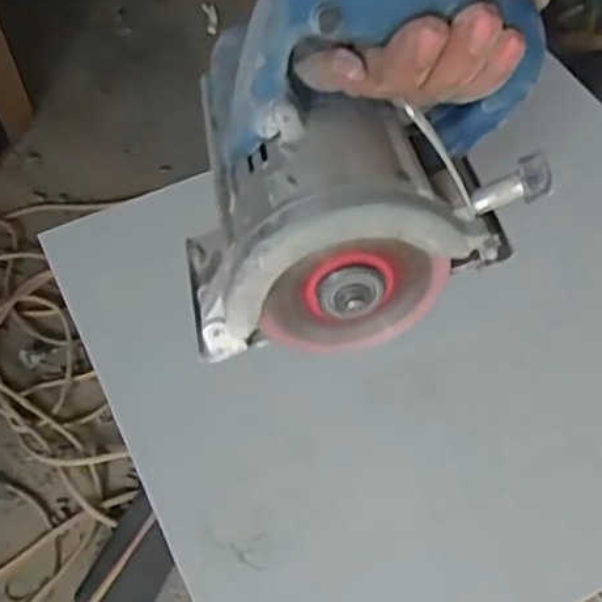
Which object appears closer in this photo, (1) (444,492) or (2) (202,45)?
(1) (444,492)

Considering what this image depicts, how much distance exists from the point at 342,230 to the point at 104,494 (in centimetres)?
61.9

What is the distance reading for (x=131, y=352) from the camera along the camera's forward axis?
0.509 metres

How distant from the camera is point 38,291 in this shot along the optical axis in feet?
3.332

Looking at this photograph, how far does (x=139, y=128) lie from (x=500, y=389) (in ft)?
2.804

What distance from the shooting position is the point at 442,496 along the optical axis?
461 mm

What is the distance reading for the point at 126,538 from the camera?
803 mm

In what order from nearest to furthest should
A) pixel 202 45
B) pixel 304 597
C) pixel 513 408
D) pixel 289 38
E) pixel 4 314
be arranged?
1. pixel 289 38
2. pixel 304 597
3. pixel 513 408
4. pixel 4 314
5. pixel 202 45

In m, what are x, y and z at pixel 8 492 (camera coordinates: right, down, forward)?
(-0.332, 0.218, 0.866)

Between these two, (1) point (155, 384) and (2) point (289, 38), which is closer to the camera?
(2) point (289, 38)

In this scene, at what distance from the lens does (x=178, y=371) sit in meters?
0.499

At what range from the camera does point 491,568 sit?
1.434 feet

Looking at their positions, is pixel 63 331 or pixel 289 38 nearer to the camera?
pixel 289 38

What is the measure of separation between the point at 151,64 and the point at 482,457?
1009 mm

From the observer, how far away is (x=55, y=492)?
0.862 meters

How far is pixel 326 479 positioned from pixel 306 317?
0.129 meters

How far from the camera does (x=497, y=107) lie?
15.05 inches

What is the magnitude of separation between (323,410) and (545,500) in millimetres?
147

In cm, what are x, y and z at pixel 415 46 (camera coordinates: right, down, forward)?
(4.9, -10.8, 33.5)

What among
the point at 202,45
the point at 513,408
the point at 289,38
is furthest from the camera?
the point at 202,45

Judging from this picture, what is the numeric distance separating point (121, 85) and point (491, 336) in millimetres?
917

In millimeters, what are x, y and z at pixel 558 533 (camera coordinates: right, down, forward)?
(154, 139, 450)

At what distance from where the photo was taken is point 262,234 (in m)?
0.344
